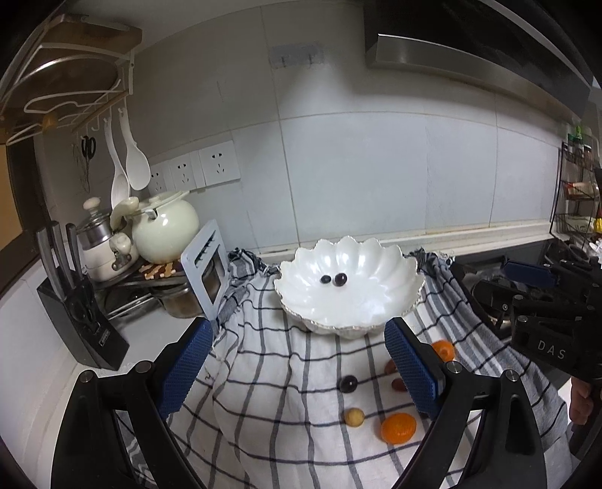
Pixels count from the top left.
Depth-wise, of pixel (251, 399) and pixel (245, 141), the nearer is pixel (251, 399).
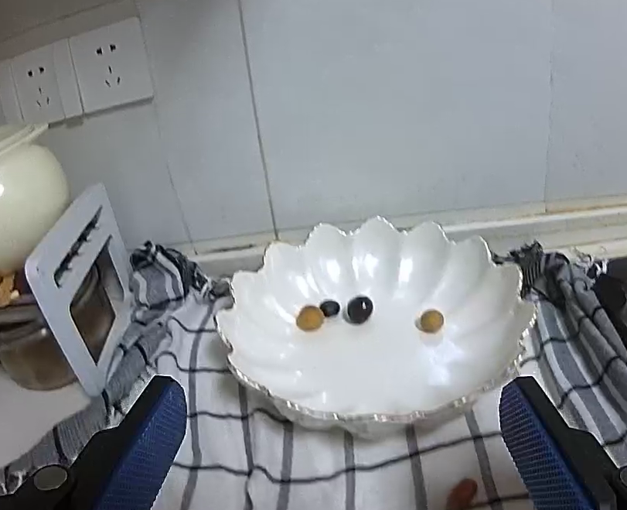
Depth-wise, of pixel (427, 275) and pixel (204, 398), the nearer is pixel (204, 398).
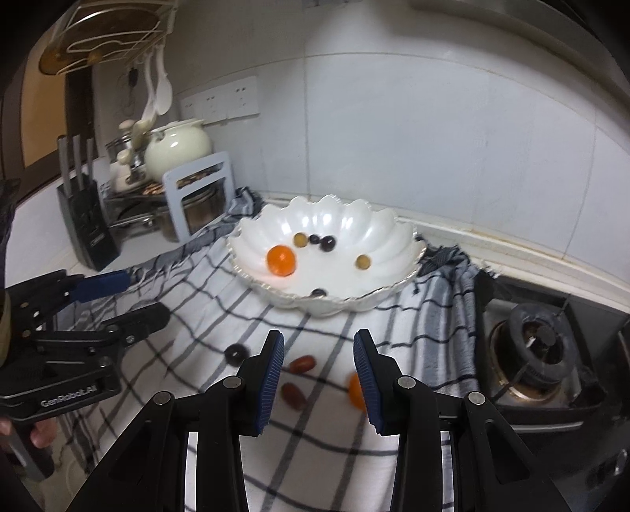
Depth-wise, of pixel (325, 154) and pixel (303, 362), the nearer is pixel (303, 362).
